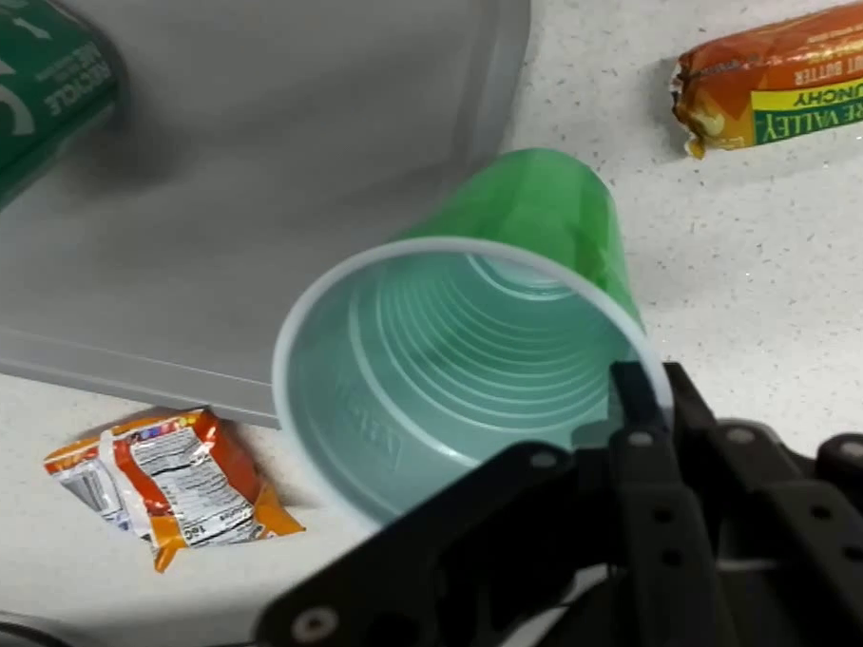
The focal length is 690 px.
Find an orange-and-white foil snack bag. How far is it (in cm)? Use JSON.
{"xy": [181, 485], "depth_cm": 40.7}
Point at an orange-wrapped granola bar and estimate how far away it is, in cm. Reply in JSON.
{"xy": [847, 71], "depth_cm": 25.1}
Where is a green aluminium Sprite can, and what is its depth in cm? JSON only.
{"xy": [14, 114], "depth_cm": 23.2}
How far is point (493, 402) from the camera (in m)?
0.218
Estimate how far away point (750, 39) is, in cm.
26.0
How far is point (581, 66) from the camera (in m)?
0.281
